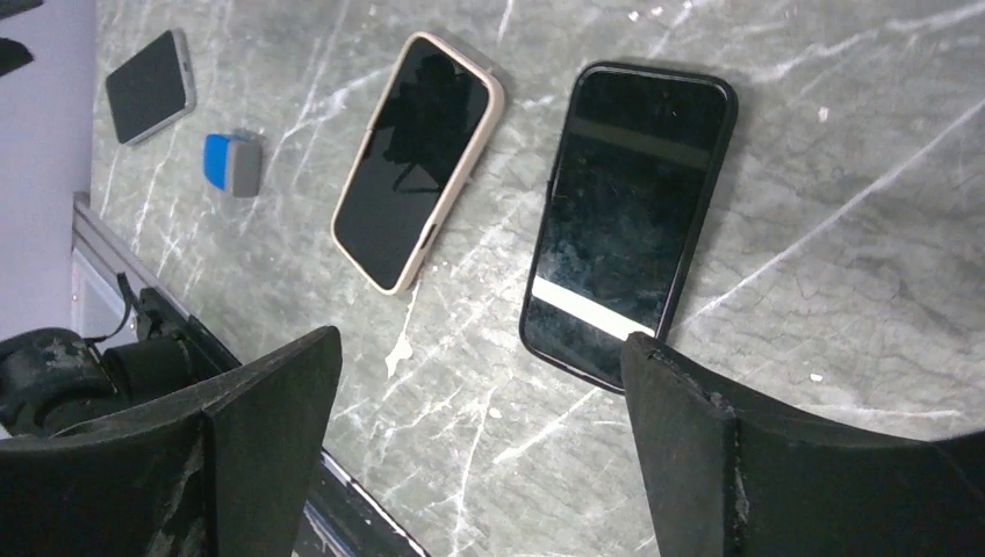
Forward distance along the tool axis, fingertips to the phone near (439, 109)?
0.174 m.

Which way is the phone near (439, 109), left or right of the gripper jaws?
Left.

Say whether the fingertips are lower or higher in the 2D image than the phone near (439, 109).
Lower.

